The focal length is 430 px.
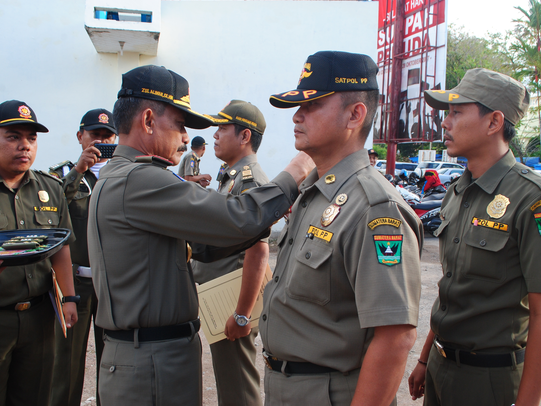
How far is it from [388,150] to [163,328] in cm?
1253

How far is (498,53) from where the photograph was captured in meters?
23.7

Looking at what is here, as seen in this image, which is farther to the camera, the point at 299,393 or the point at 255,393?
the point at 255,393

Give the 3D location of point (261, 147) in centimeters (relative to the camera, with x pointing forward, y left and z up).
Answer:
(802, 16, 105)

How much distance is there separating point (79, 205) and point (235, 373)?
179 cm

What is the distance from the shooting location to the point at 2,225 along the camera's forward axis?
2639 mm

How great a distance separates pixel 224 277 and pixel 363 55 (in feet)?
4.81

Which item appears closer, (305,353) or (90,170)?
(305,353)

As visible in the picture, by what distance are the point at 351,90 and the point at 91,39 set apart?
6005 mm

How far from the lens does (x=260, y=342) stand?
4.32 metres

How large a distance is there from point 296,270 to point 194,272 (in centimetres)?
161

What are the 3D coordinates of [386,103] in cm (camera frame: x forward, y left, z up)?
(1362, -374, 323)

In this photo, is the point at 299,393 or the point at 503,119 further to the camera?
the point at 503,119

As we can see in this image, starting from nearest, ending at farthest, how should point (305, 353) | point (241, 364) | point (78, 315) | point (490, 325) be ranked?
point (305, 353), point (490, 325), point (241, 364), point (78, 315)

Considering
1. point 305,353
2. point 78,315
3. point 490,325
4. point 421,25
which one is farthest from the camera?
point 421,25

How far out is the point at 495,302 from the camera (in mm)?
1756

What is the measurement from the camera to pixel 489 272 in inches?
69.5

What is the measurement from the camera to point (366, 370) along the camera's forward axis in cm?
128

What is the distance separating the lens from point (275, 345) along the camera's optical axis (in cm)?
151

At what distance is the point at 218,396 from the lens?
2701mm

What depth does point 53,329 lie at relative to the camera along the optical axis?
2.79 m

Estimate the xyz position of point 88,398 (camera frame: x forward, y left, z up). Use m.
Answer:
(3.31, 1.40, -1.50)

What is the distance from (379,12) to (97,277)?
15214 millimetres
